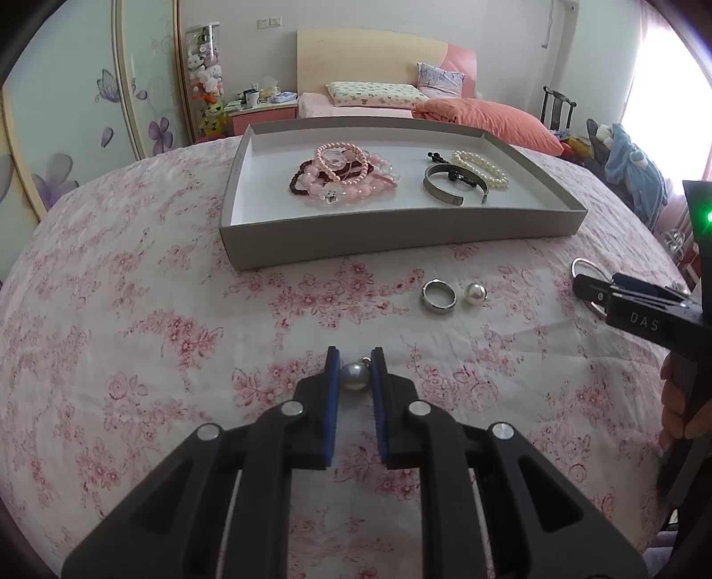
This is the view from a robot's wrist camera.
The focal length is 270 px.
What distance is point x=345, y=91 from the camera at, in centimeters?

142.0 centimeters

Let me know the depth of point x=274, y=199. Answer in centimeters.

21.1 centimeters

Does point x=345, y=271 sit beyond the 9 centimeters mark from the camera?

Yes

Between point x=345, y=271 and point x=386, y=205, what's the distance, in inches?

3.2 inches

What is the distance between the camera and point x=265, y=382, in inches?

4.7 inches

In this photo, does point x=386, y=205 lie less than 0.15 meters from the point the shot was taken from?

No

